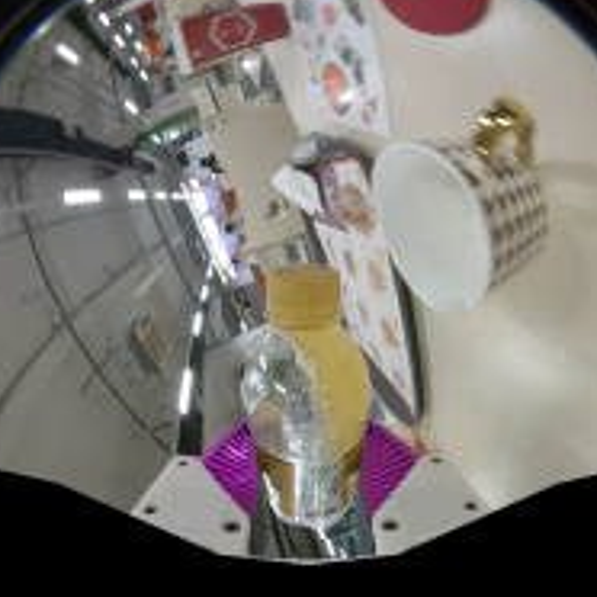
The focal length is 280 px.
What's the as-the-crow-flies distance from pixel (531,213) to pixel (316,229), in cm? 42.0 cm.
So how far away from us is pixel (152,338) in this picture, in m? 3.906 m.
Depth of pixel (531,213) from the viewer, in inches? 3.2 in.
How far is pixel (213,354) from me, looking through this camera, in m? 6.904 m.
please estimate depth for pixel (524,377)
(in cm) 13.4 cm.
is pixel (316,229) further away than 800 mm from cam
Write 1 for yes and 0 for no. 0
